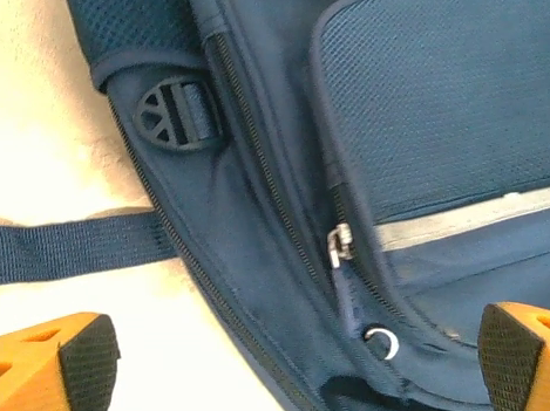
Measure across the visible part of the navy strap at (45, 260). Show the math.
Actual size ≈ 2.3 cm
Edge pixels: (40, 227), (48, 280)
Size in the image = √((48 - 40)² + (280 - 227)²) = 54 px
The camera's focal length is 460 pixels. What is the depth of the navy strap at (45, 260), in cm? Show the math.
Distance from the camera = focal length · actual size / size in the image = 460 · 2.3 / 54 = 19.6 cm
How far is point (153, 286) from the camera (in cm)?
21.5
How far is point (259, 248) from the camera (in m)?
0.194
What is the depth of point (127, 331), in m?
0.207
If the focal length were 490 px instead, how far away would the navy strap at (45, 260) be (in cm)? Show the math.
Distance from the camera = focal length · actual size / size in the image = 490 · 2.3 / 54 = 20.9 cm
